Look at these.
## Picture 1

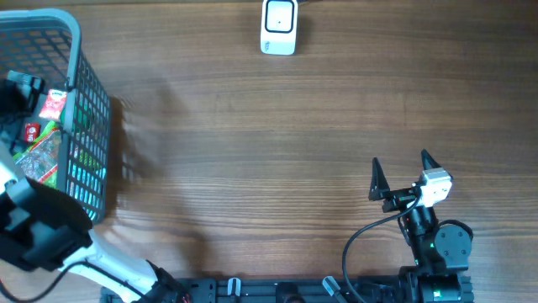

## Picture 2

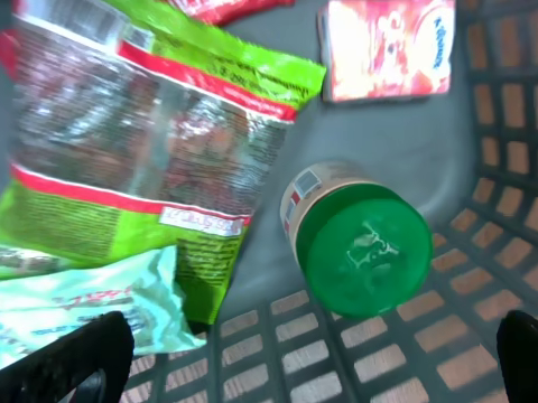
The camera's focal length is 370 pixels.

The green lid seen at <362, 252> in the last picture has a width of 0.063 m.
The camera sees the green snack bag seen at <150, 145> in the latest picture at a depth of 0.178 m.
